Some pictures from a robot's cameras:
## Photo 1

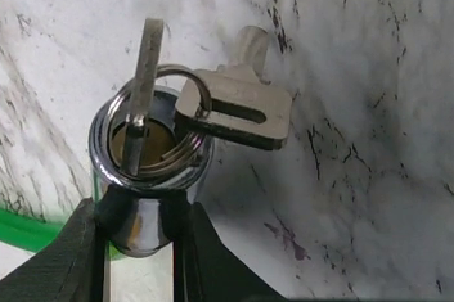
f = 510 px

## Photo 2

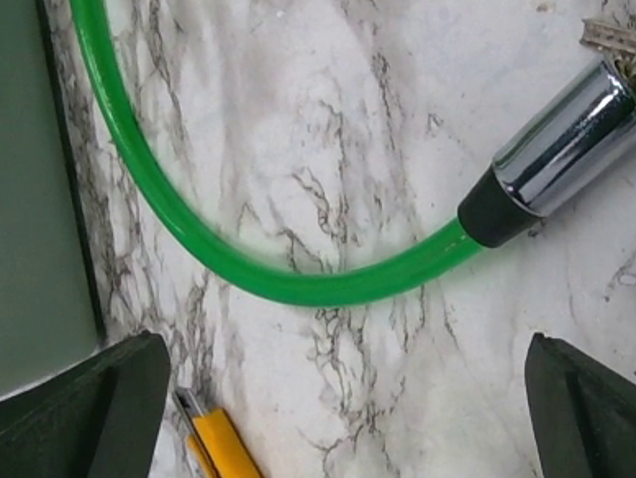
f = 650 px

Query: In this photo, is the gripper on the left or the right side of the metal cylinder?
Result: Left.
